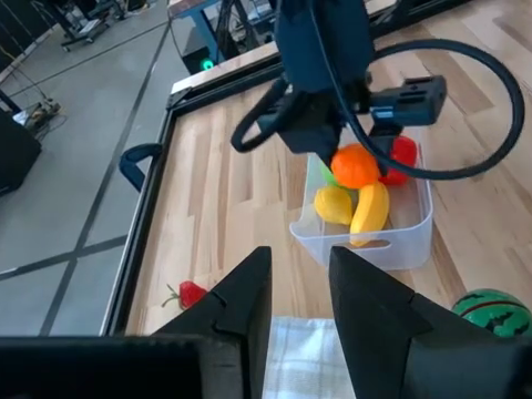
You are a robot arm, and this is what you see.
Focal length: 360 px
Compute the lateral displacement of the strawberry located at (191, 292) from the center of the fingertips. [millimetres] Answer in JSON. Use signs: + is right.
Answer:
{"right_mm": -114}
In which lateral direction, left or right, does the lemon located at (331, 201) sit relative to the gripper? Answer in JSON.
Answer:
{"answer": "right"}
Along the gripper's pointing direction, would the strawberry located at (191, 292) lie beyond a 100 mm advance? Answer in JSON.
Answer:
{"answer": true}
how far to strafe and how far to raise or lower to aim at the green fruit located at (487, 306)
[millimetres] Answer in JSON. Count right and down as positive.
Answer:
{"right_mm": 151, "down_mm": 111}
Which way is the banana located at (374, 195) from the fingertips, left or right, and how far, in millimetres? Answer in JSON. Use signs: + is right.
Answer:
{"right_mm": 98}
Is the banana located at (374, 195) beyond where the jaws end up after a 630 mm advance along their pointing direction? Answer in JSON.
Answer:
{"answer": false}
How far must you still advance to be level with the lemon located at (331, 201), in millimetres? Answer in JSON.
Answer:
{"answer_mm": 291}
In the wrist cam, what up/down offset separates the end effector's pointing axis from the strawberry located at (191, 292), in millimetres? Answer in JSON. Count down as positive.
Answer:
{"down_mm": 200}
